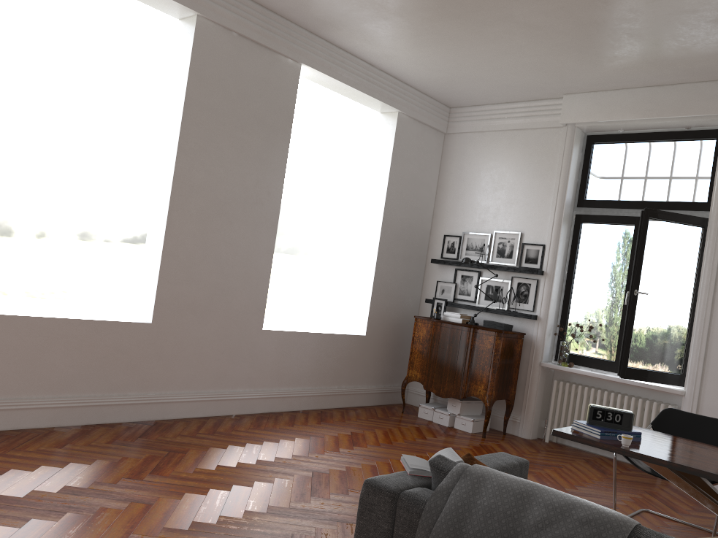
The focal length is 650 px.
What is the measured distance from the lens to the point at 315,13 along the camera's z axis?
6263 millimetres

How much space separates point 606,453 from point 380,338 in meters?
2.92

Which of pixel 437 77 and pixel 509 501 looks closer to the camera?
pixel 509 501

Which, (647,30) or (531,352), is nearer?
(647,30)

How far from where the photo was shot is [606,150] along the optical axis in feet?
24.7

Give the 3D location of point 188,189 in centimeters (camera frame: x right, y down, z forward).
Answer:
(-155, -72, 590)

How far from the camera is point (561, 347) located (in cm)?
736

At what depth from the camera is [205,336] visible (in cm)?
618

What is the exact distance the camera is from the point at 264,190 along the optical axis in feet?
21.5

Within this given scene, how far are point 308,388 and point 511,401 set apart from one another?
2350mm

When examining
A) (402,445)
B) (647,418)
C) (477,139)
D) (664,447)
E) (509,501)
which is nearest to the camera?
(509,501)

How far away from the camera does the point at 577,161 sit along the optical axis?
7.64 metres

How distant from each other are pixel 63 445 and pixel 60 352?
2.62ft

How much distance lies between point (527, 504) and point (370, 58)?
5.83 metres

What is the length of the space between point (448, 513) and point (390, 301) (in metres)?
5.69

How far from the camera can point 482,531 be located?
7.99 ft

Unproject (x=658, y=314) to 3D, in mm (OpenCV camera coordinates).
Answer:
(3063, 464, 6602)

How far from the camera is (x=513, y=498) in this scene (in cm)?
250

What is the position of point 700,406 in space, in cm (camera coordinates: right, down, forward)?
(334, 134, 629)

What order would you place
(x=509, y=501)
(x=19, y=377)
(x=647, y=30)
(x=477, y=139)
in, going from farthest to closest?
(x=477, y=139) > (x=647, y=30) > (x=19, y=377) > (x=509, y=501)

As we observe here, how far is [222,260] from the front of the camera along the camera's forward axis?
625 cm

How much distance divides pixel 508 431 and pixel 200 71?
17.0 feet

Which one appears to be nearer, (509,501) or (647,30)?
(509,501)
